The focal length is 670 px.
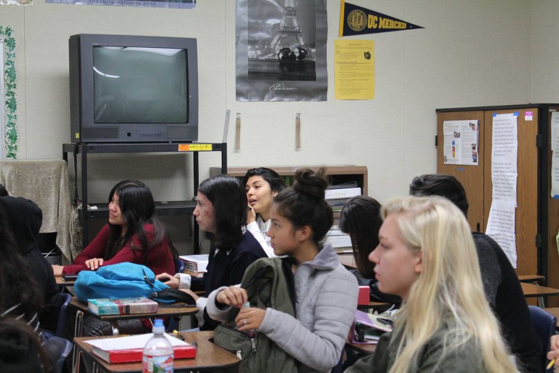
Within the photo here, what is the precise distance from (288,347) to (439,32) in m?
4.08

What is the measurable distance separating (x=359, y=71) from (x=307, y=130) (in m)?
0.64

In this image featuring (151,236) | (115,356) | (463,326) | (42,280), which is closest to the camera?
(463,326)

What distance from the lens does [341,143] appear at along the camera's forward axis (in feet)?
17.4

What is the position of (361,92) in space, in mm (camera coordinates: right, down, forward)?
(650, -743, 5320)

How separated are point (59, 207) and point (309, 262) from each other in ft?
8.62

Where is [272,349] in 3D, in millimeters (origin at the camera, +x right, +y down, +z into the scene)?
(-22, 507, 2102)

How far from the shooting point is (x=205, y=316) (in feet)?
8.80

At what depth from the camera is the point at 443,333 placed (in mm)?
1447

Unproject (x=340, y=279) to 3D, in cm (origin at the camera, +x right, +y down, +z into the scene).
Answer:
(20, 30, 220)

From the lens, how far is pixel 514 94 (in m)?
5.75

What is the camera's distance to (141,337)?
7.20ft

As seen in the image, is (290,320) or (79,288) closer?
(290,320)

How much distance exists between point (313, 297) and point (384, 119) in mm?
3421

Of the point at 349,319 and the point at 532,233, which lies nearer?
the point at 349,319

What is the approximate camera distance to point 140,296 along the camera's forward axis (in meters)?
3.05

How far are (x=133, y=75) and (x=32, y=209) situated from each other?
160 cm

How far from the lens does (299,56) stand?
5.12m

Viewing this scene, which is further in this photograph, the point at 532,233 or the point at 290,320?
the point at 532,233

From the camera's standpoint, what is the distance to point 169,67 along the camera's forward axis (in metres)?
4.36

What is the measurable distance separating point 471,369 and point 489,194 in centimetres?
383

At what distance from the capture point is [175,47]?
436 cm

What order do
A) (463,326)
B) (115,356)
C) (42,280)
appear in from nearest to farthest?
(463,326), (115,356), (42,280)
